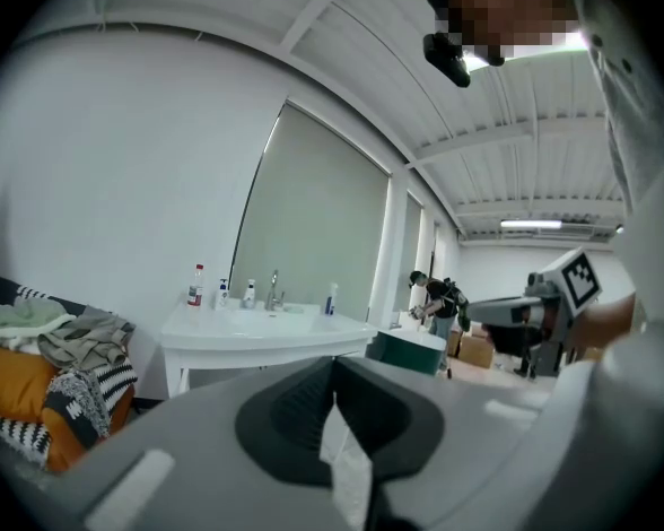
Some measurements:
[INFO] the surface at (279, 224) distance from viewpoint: 4.1ft
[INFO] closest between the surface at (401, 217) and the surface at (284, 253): The surface at (284, 253)
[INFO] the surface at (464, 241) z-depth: 11.9ft
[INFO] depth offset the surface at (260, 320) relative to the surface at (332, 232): -2.5ft
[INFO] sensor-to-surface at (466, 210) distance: 9.0ft
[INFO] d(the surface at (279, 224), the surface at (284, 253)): 0.8ft
